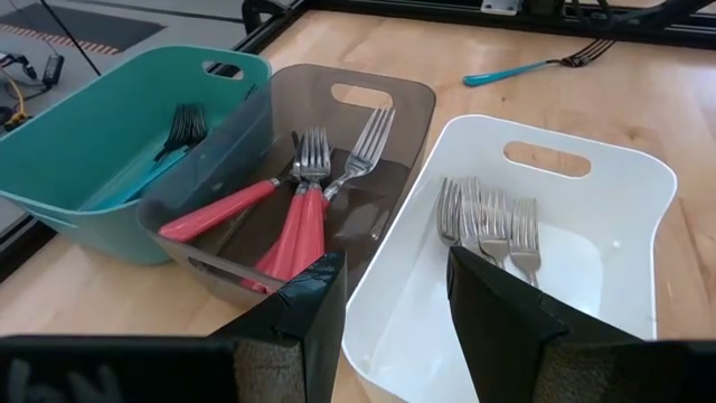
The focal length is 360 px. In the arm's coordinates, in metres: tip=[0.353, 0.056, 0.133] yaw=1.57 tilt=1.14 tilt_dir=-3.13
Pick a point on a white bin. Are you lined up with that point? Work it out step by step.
White bin: pixel (602, 207)
Spot straight below the gripper: below the image
Error right in the image ≈ 0.157 m
Error up in the image ≈ 0.115 m
Image right, in the arm's axes = (cos(yaw), sin(yaw)) = (cos(1.57), sin(1.57)) = (0.001, 1.000)
Image up, in the arm's axes = (-sin(yaw), cos(yaw)) = (-1.000, 0.001)
Move = error right × image right + error up × image up = 0.157 × (0.001, 1.000) + 0.115 × (-1.000, 0.001) = (-0.115, 0.157) m
Goal = tip + move = (0.353, 0.056) + (-0.115, 0.157) = (0.238, 0.213) m
Distance to move = √((-0.115)² + 0.157²) = 0.195 m
Lined up (within 0.02 m)? 0.195 ≥ 0.02, so no
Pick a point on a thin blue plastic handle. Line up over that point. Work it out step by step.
Thin blue plastic handle: pixel (476, 80)
Spot straight below the gripper: below the image
Error right in the image ≈ 0.124 m
Error up in the image ≈ 0.349 m
Image right, in the arm's axes = (cos(yaw), sin(yaw)) = (cos(1.57), sin(1.57)) = (0.001, 1.000)
Image up, in the arm's axes = (-sin(yaw), cos(yaw)) = (-1.000, 0.001)
Move = error right × image right + error up × image up = 0.124 × (0.001, 1.000) + 0.349 × (-1.000, 0.001) = (-0.349, 0.124) m
Goal = tip + move = (0.353, 0.056) + (-0.349, 0.124) = (0.004, 0.180) m
Distance to move = √((-0.349)² + 0.124²) = 0.370 m
Already lined up (within 0.02 m)? 0.370 ≥ 0.02, so no
